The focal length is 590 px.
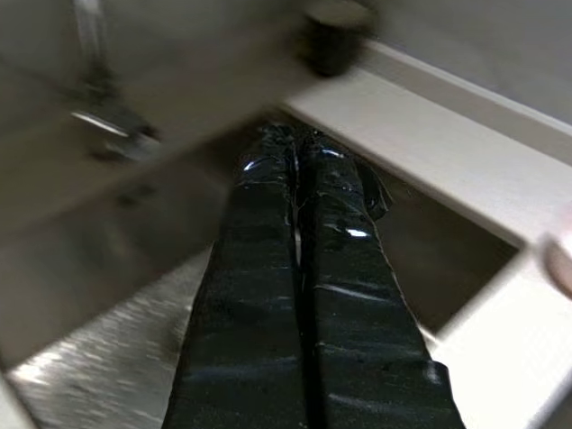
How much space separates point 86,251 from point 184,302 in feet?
0.561

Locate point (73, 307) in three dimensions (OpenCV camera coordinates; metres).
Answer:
(-0.266, 0.117, 0.717)

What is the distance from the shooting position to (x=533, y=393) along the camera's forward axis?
49.1cm

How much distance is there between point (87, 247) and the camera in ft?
2.261

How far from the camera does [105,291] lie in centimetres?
75.2

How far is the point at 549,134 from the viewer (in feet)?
2.393

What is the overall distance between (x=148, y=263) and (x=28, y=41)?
0.324 meters

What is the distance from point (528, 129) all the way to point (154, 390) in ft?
1.835

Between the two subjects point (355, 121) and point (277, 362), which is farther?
point (355, 121)

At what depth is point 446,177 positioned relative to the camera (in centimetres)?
69.3

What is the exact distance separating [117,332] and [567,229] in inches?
21.30

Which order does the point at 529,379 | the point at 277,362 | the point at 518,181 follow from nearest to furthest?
the point at 277,362 < the point at 529,379 < the point at 518,181

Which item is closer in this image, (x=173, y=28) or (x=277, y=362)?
(x=277, y=362)

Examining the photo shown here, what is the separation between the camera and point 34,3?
1.954 feet

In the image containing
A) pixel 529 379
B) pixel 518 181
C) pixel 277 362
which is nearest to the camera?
pixel 277 362

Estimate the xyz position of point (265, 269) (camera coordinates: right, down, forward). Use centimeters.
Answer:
(-0.4, 0.9, 9.6)

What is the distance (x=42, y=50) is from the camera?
0.632 meters

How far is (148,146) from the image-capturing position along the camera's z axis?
2.165 ft

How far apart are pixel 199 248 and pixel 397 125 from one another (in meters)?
0.333

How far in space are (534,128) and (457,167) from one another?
120 millimetres

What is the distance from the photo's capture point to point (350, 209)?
0.114 m

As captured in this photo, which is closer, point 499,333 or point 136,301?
point 499,333

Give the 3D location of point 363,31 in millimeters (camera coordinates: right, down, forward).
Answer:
(105, -250, 808)
